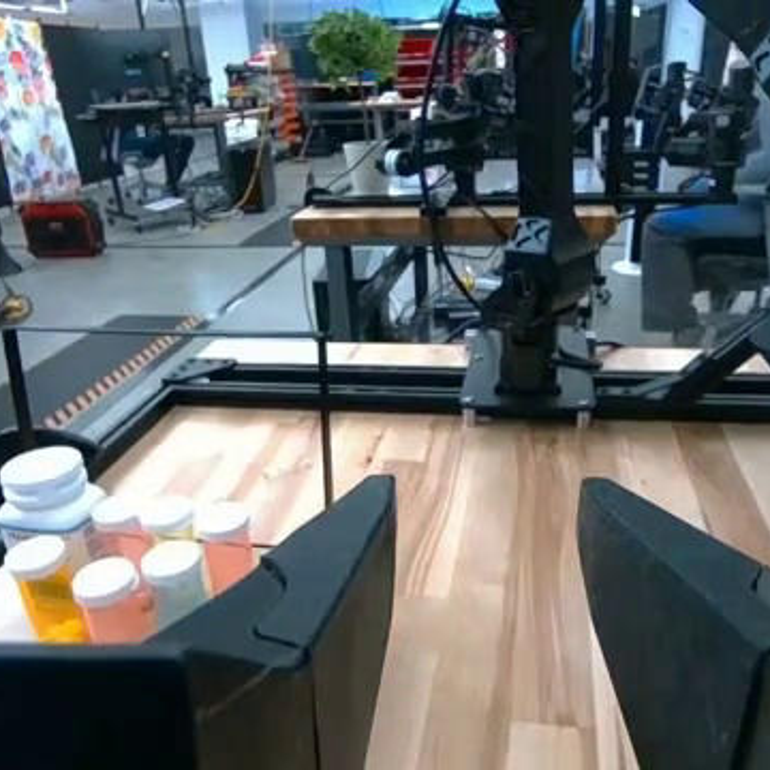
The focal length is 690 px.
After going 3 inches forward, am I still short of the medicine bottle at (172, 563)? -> Yes
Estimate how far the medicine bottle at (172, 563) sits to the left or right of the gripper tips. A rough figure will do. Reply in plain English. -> The lateral offset of the medicine bottle at (172, 563) from the gripper fingertips is 5 inches to the left.
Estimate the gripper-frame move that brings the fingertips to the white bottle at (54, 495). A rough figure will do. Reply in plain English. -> The fingertips will meet the white bottle at (54, 495) after a gripper-frame move of 8 inches to the left, 5 inches down and 9 inches forward.
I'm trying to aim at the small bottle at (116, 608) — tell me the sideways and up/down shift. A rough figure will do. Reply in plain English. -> Aligning the claw with the small bottle at (116, 608) in the tool frame takes 6 inches to the left and 6 inches down.
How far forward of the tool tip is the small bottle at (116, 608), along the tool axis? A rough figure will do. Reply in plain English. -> The axial distance from the jaws to the small bottle at (116, 608) is 6 inches.
